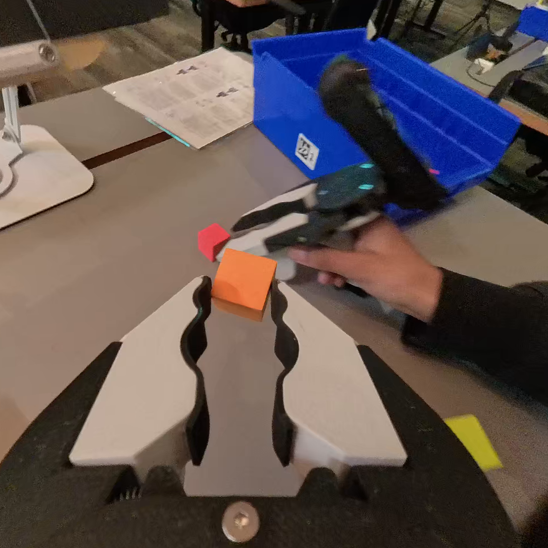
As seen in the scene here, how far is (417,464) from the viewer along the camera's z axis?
61 mm

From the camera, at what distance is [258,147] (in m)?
0.489

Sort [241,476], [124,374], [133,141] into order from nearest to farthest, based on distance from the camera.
[124,374] → [241,476] → [133,141]

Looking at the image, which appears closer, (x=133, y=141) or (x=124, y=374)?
(x=124, y=374)

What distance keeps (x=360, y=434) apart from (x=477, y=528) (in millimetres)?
23

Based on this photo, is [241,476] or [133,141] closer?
[241,476]

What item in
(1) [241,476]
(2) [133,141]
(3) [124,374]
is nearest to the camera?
(3) [124,374]

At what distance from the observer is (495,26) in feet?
15.725

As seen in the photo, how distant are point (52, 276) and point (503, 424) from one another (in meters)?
0.445

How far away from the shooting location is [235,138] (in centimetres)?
49.4

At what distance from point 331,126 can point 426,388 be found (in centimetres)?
29.9

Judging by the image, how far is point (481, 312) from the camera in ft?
0.862

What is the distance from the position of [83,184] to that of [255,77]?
27.8 centimetres

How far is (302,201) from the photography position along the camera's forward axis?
0.307 meters

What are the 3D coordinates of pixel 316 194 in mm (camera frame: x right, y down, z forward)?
(36, -69, 294)

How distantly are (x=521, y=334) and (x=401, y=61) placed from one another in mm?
434

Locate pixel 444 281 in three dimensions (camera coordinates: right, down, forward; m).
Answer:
(0.138, 0.008, 0.271)

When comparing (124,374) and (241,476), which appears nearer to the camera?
(124,374)

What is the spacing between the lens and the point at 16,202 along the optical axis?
33.4cm

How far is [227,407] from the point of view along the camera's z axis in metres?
0.246

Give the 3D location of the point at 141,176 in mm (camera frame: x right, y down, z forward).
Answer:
(-173, -123, 403)

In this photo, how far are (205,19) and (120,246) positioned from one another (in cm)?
247.7

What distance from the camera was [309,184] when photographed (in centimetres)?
32.0
